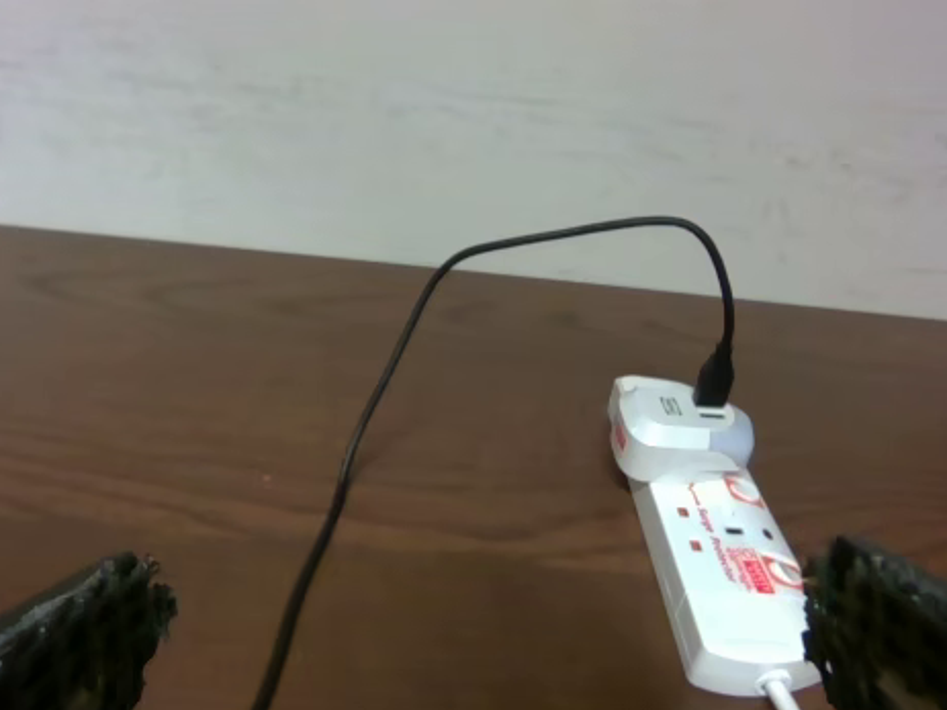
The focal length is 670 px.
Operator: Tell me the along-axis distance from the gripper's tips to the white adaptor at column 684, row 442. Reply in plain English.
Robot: That'd be 21.2 cm.
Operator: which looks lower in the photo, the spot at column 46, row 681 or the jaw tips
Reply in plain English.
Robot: In the photo, the spot at column 46, row 681 appears lower than the jaw tips.
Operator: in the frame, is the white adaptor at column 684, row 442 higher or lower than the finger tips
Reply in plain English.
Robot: The white adaptor at column 684, row 442 is higher in the frame.
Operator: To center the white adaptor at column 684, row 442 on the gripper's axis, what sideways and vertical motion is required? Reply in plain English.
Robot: Move the gripper 10.5 cm to the right and 10.1 cm down.
